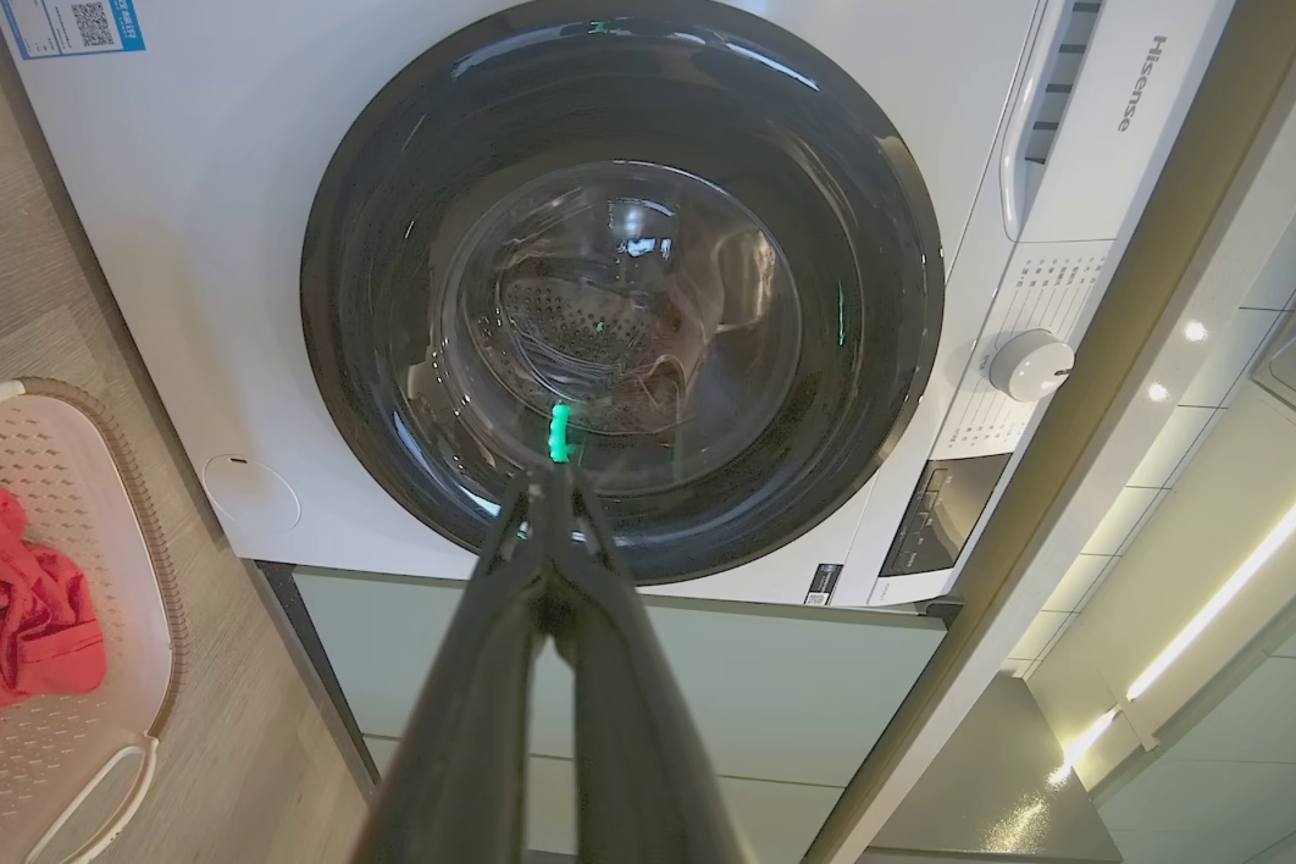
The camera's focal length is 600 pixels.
**Question:** Output the position of the round knob relative to the camera: x, y, z in cm, axes x forward, y left, z up.
**Answer:** (42.2, -33.7, 2.9)

